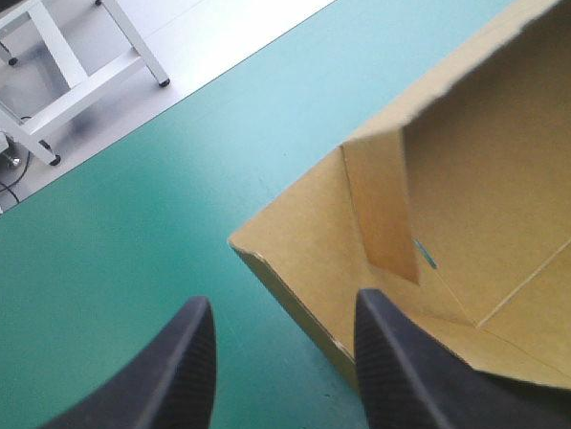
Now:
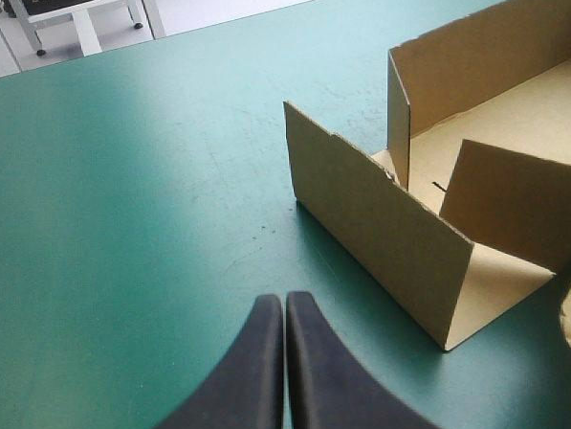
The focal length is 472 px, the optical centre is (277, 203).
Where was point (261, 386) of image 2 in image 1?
on the gripper
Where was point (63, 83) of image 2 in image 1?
[50, 229]
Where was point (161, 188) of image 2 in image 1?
hidden
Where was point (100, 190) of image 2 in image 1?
hidden
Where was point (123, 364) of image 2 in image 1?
out of view
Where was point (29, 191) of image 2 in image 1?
[52, 405]
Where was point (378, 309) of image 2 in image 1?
out of view
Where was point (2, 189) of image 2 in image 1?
[26, 406]
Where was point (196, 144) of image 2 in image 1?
hidden
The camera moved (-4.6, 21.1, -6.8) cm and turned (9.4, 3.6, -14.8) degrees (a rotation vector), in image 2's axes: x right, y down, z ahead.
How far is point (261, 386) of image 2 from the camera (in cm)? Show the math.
In image 1: it moves with the camera, so can't triangulate
Estimated depth: about 7.7 cm
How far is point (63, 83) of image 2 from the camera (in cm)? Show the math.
In image 1: (50, 229)
Lens distortion: small
Corrected for the turn = (50, 229) rotated by (-9.4, -3.6, 14.8) degrees = (0, 243)
Shift in y = 243 - 83 = 160 px
Pixels from centre = 243 - 203 = 40 px
Depth = (focal length * move down - pixels from centre * move ahead) / shift = (472 * 21.1 - 40 * (-6.8)) / 160 = (9959.2 - (-272)) / 160 = 10231.2 / 160 = 63.9 cm
